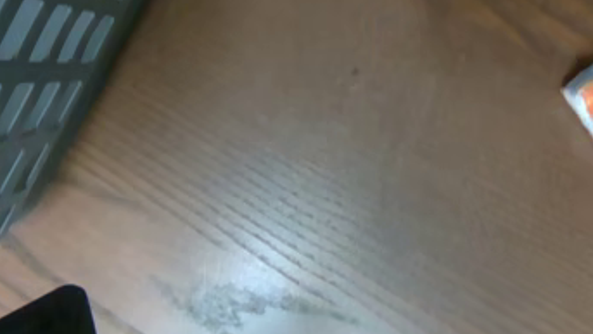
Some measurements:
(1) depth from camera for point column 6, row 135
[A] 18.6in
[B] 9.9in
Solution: [B] 9.9in
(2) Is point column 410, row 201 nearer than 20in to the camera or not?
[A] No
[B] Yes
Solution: [B] Yes
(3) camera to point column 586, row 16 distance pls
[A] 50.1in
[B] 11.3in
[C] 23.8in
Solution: [B] 11.3in
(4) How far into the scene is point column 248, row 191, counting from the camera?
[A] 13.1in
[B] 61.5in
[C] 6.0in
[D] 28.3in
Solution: [A] 13.1in
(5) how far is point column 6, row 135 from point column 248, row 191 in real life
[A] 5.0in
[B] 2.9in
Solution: [A] 5.0in
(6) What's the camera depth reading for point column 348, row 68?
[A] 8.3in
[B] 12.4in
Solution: [B] 12.4in
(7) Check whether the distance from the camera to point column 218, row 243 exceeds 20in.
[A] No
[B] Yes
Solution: [A] No
